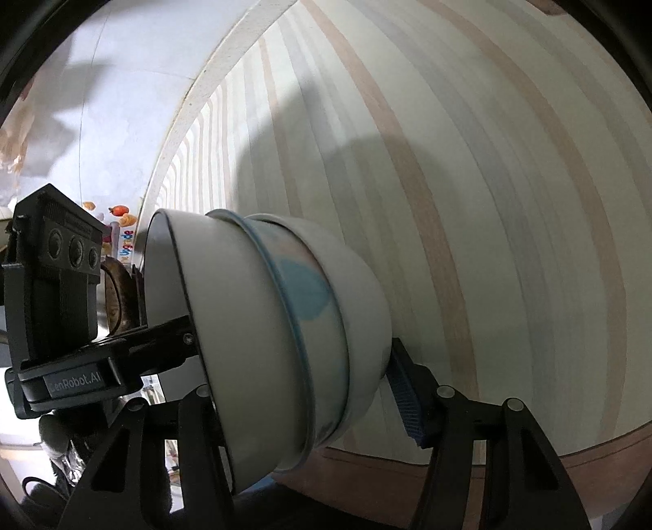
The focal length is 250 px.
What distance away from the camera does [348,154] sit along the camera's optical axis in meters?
0.142

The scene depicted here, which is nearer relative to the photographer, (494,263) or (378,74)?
(494,263)

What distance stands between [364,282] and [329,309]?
0.026 meters

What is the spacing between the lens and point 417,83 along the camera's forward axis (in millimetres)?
105

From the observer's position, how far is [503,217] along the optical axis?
0.088 meters

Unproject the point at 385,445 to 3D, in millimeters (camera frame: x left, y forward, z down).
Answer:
(-39, 133, 110)

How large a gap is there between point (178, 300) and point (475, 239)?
0.530ft

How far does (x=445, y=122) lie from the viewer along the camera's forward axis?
99 millimetres

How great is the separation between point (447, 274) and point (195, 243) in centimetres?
10.4

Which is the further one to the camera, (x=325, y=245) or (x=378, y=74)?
(x=378, y=74)

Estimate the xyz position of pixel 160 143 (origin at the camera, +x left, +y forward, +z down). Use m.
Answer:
(0.328, 0.371, -0.263)

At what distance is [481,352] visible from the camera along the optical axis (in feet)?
0.317

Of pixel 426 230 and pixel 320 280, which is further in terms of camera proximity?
pixel 426 230

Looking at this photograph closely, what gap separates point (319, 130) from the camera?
0.513ft

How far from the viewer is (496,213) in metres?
0.090

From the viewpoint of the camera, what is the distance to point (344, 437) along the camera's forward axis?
0.155 m

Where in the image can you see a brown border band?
(598, 467)

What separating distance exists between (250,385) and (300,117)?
188mm
